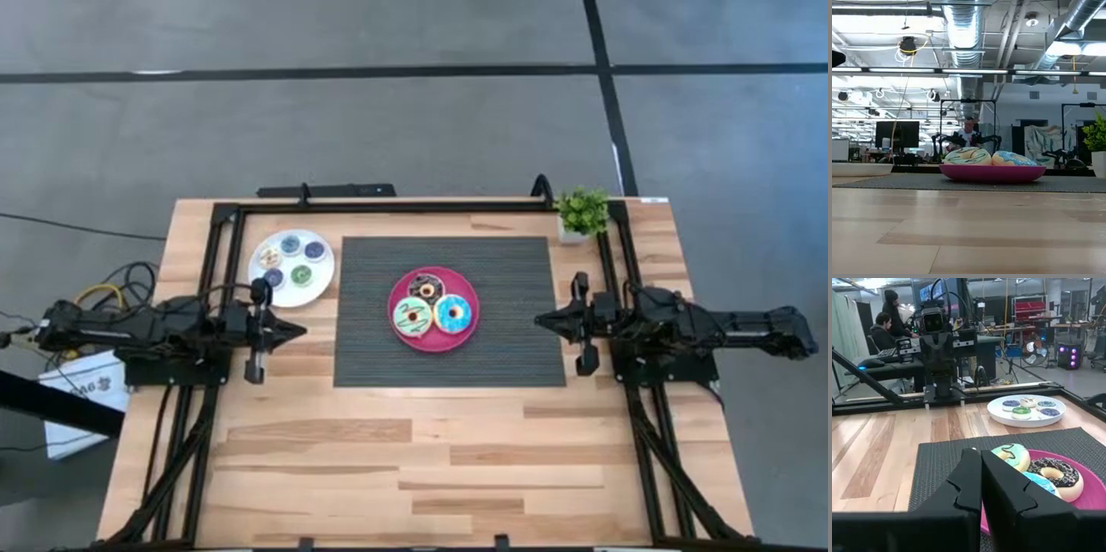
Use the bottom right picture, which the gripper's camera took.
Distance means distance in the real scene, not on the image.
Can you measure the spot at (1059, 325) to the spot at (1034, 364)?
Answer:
about 2.1 feet
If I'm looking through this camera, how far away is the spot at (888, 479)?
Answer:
about 1.3 feet
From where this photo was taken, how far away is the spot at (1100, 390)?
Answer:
about 10.0 feet
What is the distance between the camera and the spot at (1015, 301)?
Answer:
about 11.7 feet
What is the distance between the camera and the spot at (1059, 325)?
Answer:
about 12.3 feet
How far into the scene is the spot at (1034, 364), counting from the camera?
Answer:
about 13.0 feet
